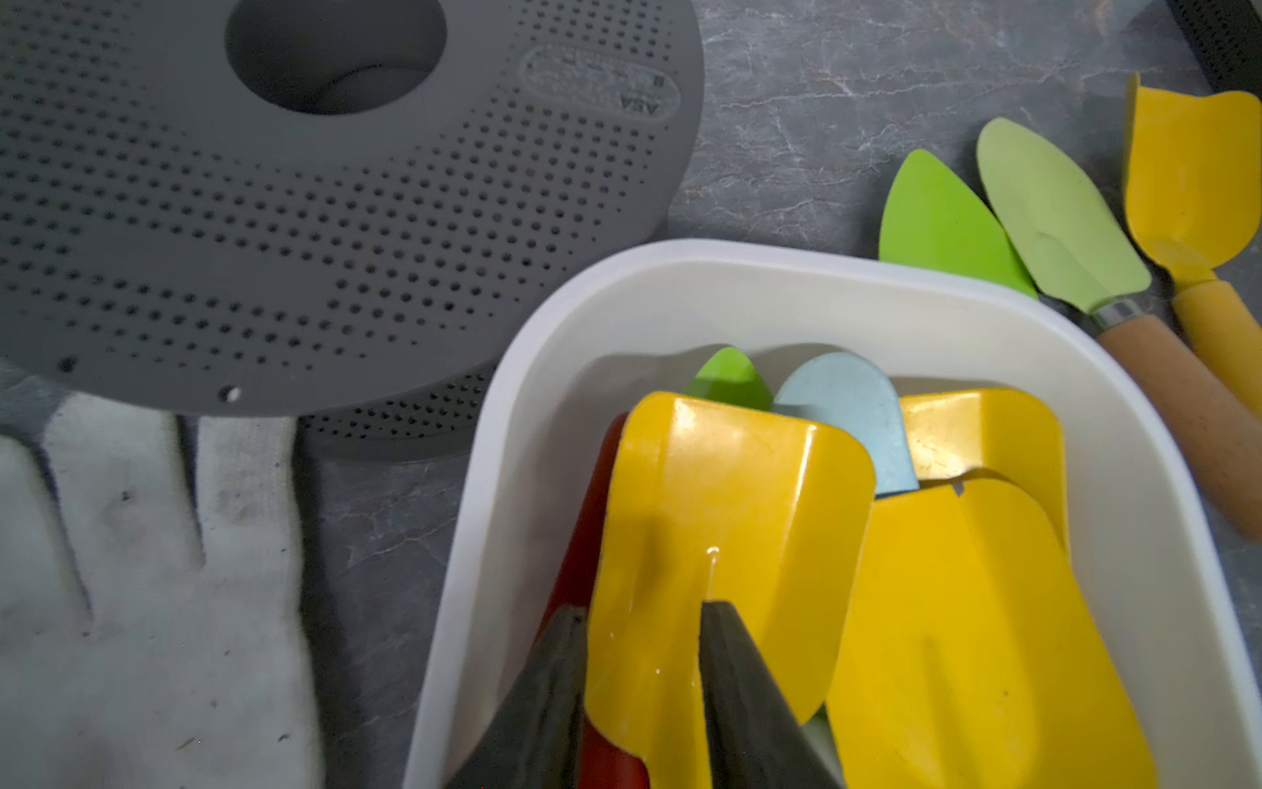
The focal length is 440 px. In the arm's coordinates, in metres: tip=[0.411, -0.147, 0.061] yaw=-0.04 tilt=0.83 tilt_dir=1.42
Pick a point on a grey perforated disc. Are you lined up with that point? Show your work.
Grey perforated disc: at (273, 239)
Where the gripper would land if lowered vertically: (633, 625)
Offset right in the picture ≈ -0.081 m
Offset up in the picture ≈ 0.075 m
Picture right, in the arm's axes = (cos(yaw), sin(yaw)) = (cos(-0.04), sin(-0.04)) = (0.999, -0.040)
Picture up, in the arm's axes = (-sin(yaw), cos(yaw)) = (0.040, 0.999)
Move = offset right * picture right + offset up * picture up = -0.081 * (0.999, -0.040) + 0.075 * (0.040, 0.999) = (-0.078, 0.078) m
Goal = tip + move = (0.411, -0.147) + (-0.078, 0.078) = (0.333, -0.069) m
Distance to move = sqrt((-0.078)^2 + 0.078^2) = 0.110 m
Lined up (within 0.02 m)? 0.110 >= 0.02, so no
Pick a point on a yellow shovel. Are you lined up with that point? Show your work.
Yellow shovel: at (738, 513)
Where the gripper would land if lowered vertically: (633, 625)
Offset right in the picture ≈ 0.026 m
Offset up in the picture ≈ 0.024 m
Picture right, in the arm's axes = (cos(yaw), sin(yaw)) = (cos(-0.04), sin(-0.04)) = (0.999, -0.040)
Picture up, in the arm's axes = (-sin(yaw), cos(yaw)) = (0.040, 0.999)
Move = offset right * picture right + offset up * picture up = 0.026 * (0.999, -0.040) + 0.024 * (0.040, 0.999) = (0.027, 0.023) m
Goal = tip + move = (0.411, -0.147) + (0.027, 0.023) = (0.438, -0.124) m
Distance to move = sqrt(0.027^2 + 0.023^2) = 0.035 m
Lined up (within 0.02 m)? 0.035 >= 0.02, so no
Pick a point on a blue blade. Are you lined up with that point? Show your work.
Blue blade: at (846, 410)
Where the gripper would land if lowered vertically: (633, 625)
Offset right in the picture ≈ 0.061 m
Offset up in the picture ≈ 0.050 m
Picture right, in the arm's axes = (cos(yaw), sin(yaw)) = (cos(-0.04), sin(-0.04)) = (0.999, -0.040)
Picture up, in the arm's axes = (-sin(yaw), cos(yaw)) = (0.040, 0.999)
Move = offset right * picture right + offset up * picture up = 0.061 * (0.999, -0.040) + 0.050 * (0.040, 0.999) = (0.063, 0.048) m
Goal = tip + move = (0.411, -0.147) + (0.063, 0.048) = (0.474, -0.099) m
Distance to move = sqrt(0.063^2 + 0.048^2) = 0.079 m
Lined up (within 0.02 m)? 0.079 >= 0.02, so no
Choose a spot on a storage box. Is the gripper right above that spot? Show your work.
Storage box: at (683, 273)
Where the gripper would land if lowered vertically: (633, 625)
Offset right in the picture ≈ 0.009 m
Offset up in the picture ≈ 0.073 m
Picture right, in the arm's axes = (cos(yaw), sin(yaw)) = (cos(-0.04), sin(-0.04)) = (0.999, -0.040)
Picture up, in the arm's axes = (-sin(yaw), cos(yaw)) = (0.040, 0.999)
Move = offset right * picture right + offset up * picture up = 0.009 * (0.999, -0.040) + 0.073 * (0.040, 0.999) = (0.012, 0.073) m
Goal = tip + move = (0.411, -0.147) + (0.012, 0.073) = (0.423, -0.074) m
Distance to move = sqrt(0.012^2 + 0.073^2) = 0.074 m
Lined up (within 0.02 m)? 0.074 >= 0.02, so no
